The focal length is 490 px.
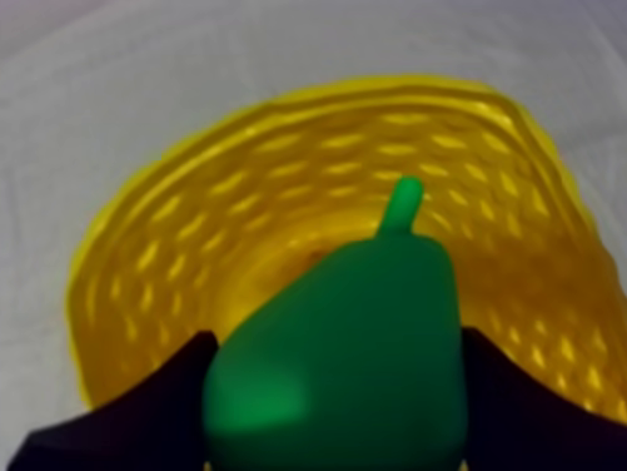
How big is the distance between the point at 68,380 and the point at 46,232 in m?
0.092

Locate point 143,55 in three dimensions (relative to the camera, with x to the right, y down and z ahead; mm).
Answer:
(-119, -123, 307)

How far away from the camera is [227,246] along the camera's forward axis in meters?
0.235

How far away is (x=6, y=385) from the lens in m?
0.247

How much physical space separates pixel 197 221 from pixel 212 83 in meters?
0.128

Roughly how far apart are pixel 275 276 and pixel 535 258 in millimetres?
129

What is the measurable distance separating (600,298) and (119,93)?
0.299 meters

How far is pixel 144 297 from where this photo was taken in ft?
0.620

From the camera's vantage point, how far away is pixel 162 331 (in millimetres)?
194

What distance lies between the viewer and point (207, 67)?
0.976ft

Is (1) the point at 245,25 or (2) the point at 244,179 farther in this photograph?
(1) the point at 245,25

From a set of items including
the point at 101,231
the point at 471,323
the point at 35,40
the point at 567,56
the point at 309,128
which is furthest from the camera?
the point at 35,40

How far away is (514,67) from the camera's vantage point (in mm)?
280

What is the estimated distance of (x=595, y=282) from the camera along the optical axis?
5.90 inches

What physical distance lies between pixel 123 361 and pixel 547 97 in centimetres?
27.6

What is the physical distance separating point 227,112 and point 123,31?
119 millimetres

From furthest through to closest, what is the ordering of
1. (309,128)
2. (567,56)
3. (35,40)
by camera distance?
(35,40) > (567,56) > (309,128)

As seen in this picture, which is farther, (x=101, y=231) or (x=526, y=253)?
(x=526, y=253)

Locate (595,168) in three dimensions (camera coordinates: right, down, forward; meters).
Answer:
(0.168, -0.041, 0.256)

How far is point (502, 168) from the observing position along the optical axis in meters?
0.187

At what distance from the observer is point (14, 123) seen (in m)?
0.303

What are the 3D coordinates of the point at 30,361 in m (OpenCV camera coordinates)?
(-0.171, 0.074, 0.251)
